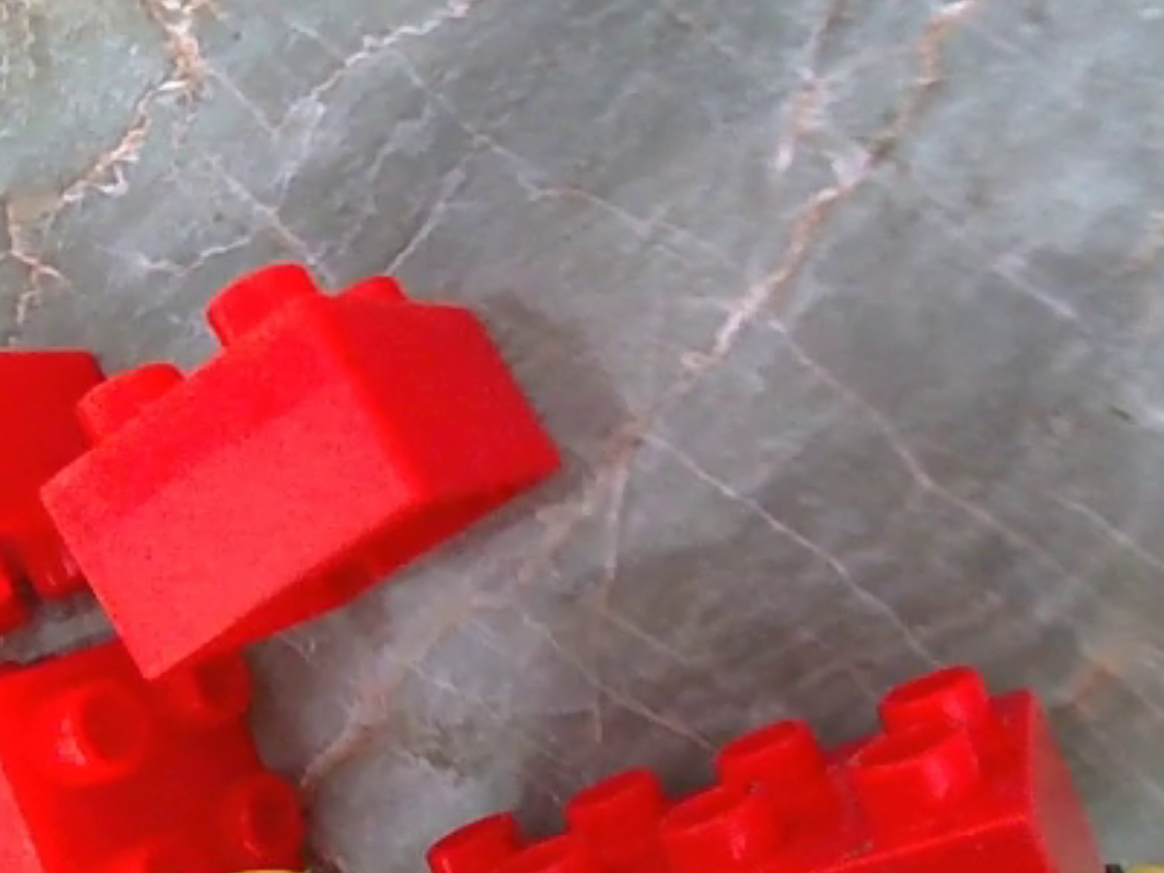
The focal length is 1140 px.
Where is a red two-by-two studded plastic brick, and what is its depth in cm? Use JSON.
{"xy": [254, 487], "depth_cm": 9.1}
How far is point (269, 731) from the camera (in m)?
0.13
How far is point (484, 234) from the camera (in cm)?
11.7
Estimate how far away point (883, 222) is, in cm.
10.8
